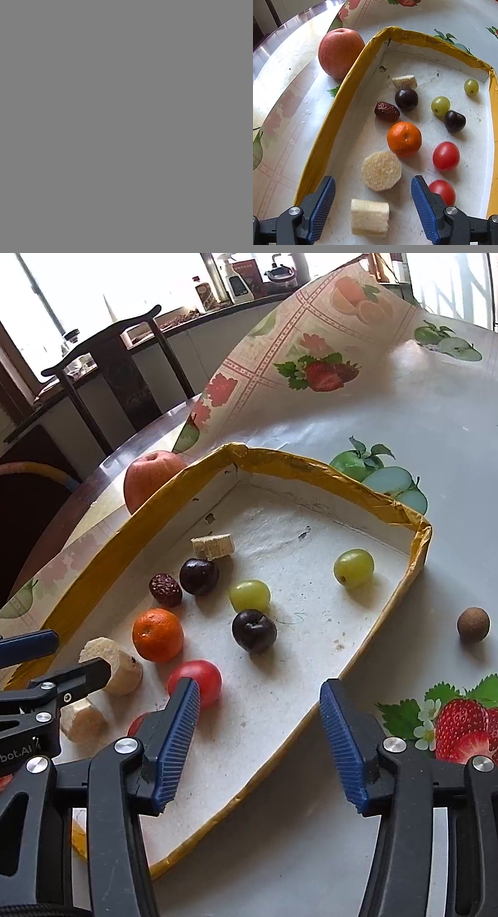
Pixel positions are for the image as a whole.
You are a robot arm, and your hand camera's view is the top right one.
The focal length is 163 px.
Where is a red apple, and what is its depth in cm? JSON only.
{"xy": [340, 52], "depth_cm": 17.8}
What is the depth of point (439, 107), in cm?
18.1
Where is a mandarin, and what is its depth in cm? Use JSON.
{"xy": [403, 138], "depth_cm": 15.6}
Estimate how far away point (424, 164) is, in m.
0.173
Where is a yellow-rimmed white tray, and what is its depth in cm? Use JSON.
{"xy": [339, 101], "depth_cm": 15.4}
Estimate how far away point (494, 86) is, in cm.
18.3
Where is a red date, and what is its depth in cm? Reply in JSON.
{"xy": [386, 112], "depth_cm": 18.0}
